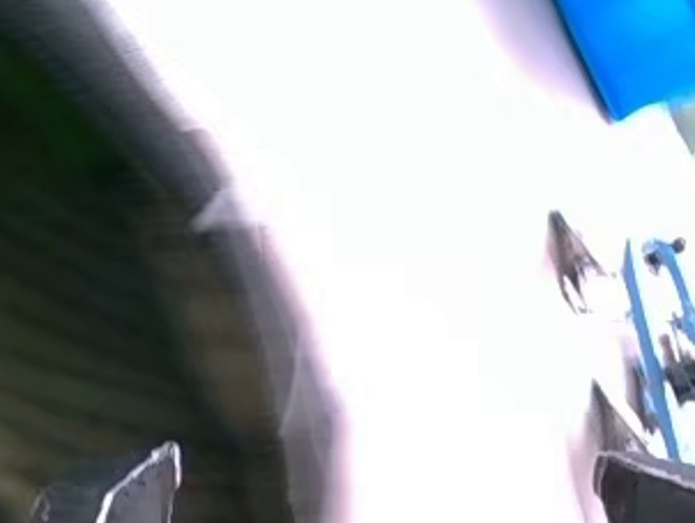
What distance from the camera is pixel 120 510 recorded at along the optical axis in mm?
76

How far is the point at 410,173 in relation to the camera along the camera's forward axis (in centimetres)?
30.4

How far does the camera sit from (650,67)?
54.8 centimetres

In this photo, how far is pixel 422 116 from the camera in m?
0.332

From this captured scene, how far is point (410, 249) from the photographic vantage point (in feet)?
0.929

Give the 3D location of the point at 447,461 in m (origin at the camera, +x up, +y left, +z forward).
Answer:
(-0.056, -0.028, 0.249)

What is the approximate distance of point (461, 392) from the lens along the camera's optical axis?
10.75 inches

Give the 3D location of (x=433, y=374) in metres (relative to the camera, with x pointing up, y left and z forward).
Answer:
(-0.033, -0.025, 0.262)

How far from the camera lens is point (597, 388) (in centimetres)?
36.3

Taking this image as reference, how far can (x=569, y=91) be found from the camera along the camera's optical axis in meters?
0.532

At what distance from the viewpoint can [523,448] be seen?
0.291 meters

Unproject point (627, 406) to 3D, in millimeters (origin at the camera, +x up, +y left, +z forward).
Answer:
(-60, -116, 377)
